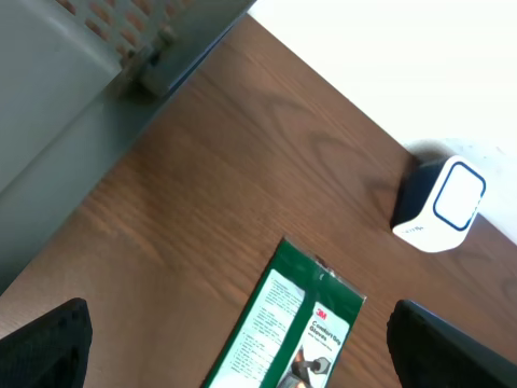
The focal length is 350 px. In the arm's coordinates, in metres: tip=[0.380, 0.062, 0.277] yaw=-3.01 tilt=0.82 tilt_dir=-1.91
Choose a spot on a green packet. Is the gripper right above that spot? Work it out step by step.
Green packet: pixel (293, 328)
Where the gripper would land: (112, 294)
Gap right in the image ≈ 0.202 m
Gap up in the image ≈ -0.038 m
Image right, in the arm's axes = (cos(yaw), sin(yaw)) = (cos(-3.01), sin(-3.01)) = (-0.991, -0.131)
Image up, in the arm's axes = (-sin(yaw), cos(yaw)) = (0.131, -0.991)
Move = gap right * image right + gap up * image up = 0.202 * (-0.991, -0.131) + (-0.038) * (0.131, -0.991) = (-0.205, 0.011) m
Target = tip + move = (0.380, 0.062) + (-0.205, 0.011) = (0.175, 0.073) m
Length of the move = sqrt((-0.205)^2 + 0.011^2) = 0.205 m
Lined up (within 0.02 m)? 0.205 >= 0.02, so no
